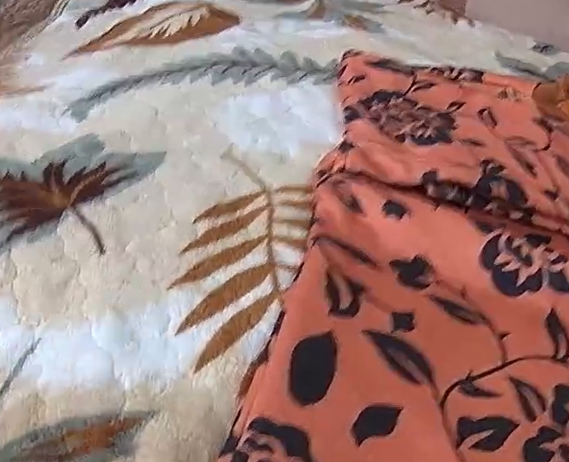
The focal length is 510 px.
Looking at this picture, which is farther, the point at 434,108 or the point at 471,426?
the point at 434,108

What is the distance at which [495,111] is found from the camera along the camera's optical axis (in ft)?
1.180

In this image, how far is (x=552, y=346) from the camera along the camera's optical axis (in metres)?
0.209

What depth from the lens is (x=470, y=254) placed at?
0.236 meters

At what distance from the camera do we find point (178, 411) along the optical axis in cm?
17.3

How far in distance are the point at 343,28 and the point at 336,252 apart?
33.3 cm

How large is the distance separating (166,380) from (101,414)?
0.028 meters

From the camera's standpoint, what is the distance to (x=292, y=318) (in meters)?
0.198

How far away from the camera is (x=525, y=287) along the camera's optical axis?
229 millimetres

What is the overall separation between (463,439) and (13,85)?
43.6 cm

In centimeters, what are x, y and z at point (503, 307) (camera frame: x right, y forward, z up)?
(10.5, 22.5, -3.2)

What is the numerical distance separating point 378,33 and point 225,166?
1.000 ft

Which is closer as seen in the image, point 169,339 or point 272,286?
point 169,339

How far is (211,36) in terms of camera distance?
1.475 ft

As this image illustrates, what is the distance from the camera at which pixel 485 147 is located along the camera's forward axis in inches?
12.61

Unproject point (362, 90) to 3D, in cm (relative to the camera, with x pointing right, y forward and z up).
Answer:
(5.5, 35.8, 10.5)

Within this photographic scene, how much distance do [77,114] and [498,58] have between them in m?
0.426

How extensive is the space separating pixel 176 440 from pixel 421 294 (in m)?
0.124

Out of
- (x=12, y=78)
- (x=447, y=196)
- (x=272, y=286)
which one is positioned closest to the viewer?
(x=272, y=286)

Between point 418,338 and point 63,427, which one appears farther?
point 418,338

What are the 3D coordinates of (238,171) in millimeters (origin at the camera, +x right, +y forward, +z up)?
(-26, 295, 35)

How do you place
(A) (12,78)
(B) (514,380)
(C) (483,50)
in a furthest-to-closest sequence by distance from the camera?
(C) (483,50), (A) (12,78), (B) (514,380)

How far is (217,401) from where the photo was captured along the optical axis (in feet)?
0.584
